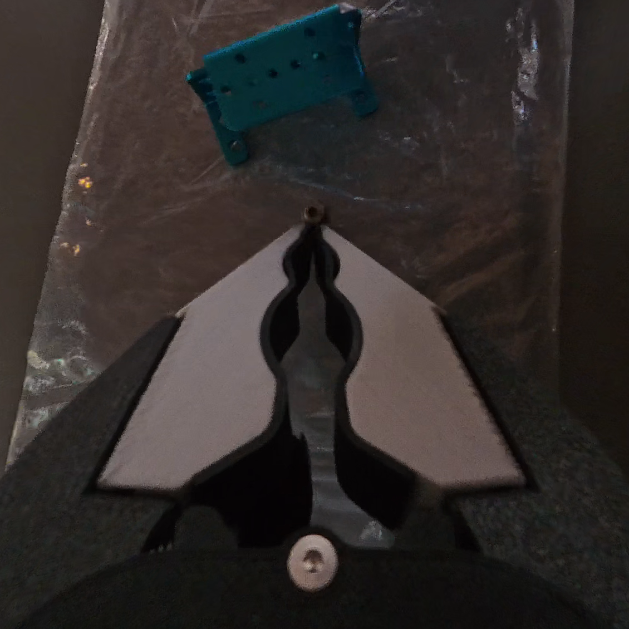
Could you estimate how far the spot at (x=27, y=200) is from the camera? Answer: 16.4 cm
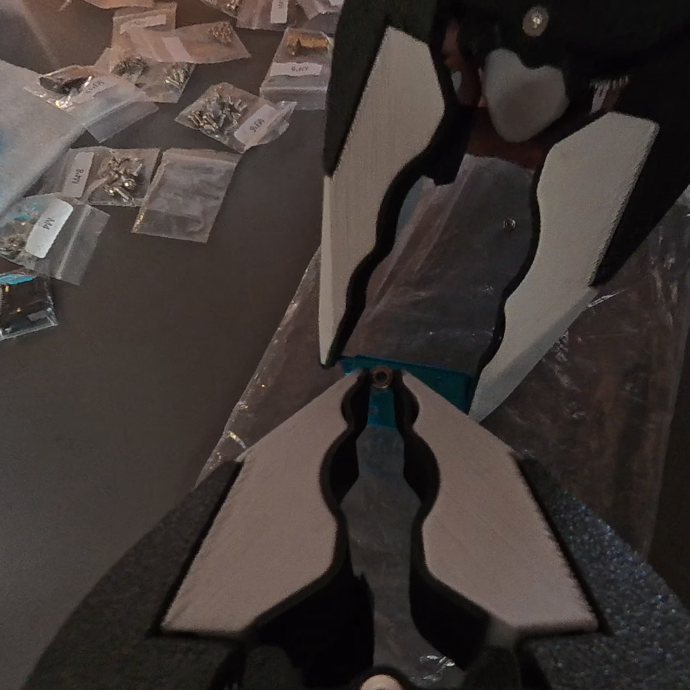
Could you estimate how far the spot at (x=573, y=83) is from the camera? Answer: 12.2 cm
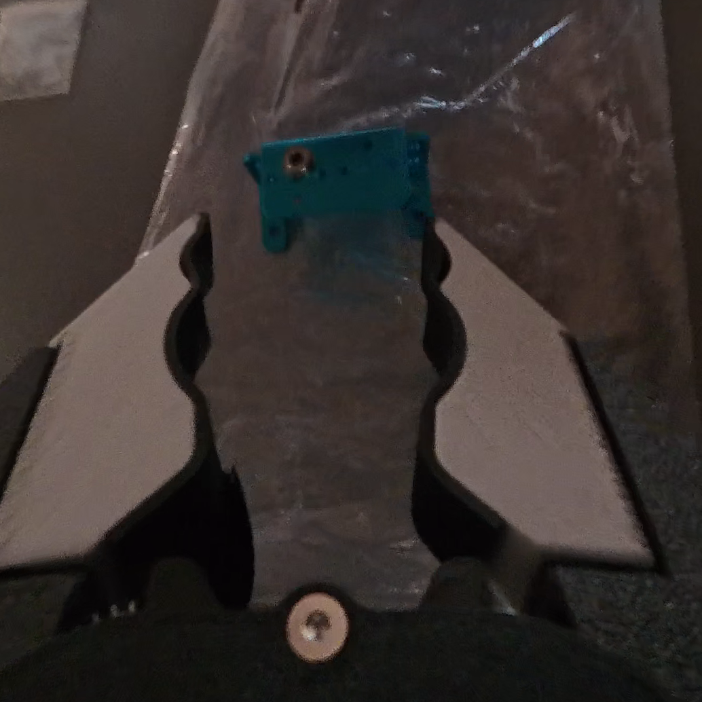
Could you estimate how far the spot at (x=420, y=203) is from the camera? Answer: 16.1 cm
